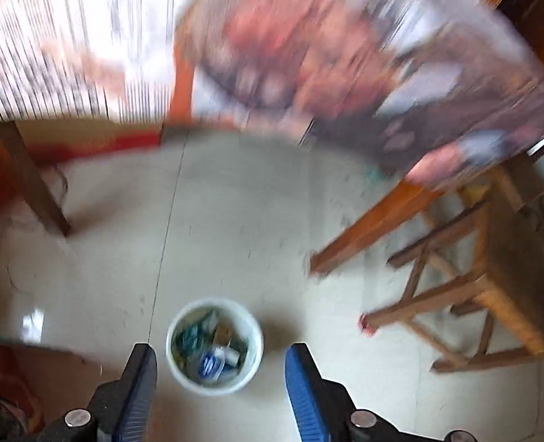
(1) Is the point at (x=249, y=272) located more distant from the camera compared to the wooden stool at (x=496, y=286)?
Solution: yes
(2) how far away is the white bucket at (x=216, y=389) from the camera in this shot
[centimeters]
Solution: around 59.2 centimeters
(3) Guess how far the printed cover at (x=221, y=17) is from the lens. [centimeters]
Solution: around 25.5 centimeters
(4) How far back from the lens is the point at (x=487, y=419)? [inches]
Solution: around 36.9 inches
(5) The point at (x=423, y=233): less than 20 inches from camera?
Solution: no
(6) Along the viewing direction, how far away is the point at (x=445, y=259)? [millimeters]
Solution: around 906 millimeters
